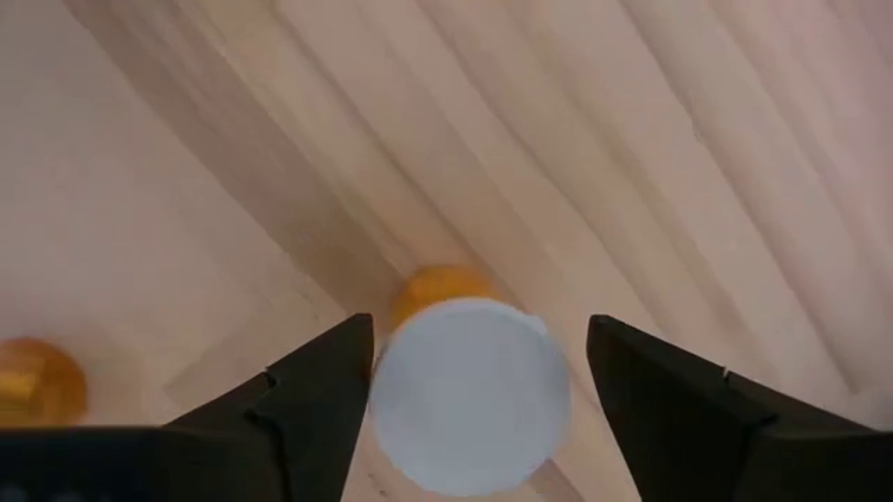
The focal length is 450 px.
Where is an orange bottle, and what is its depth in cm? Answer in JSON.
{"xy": [470, 395], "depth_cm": 9.6}
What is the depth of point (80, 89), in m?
0.144
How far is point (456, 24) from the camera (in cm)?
15.1
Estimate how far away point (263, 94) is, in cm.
14.9
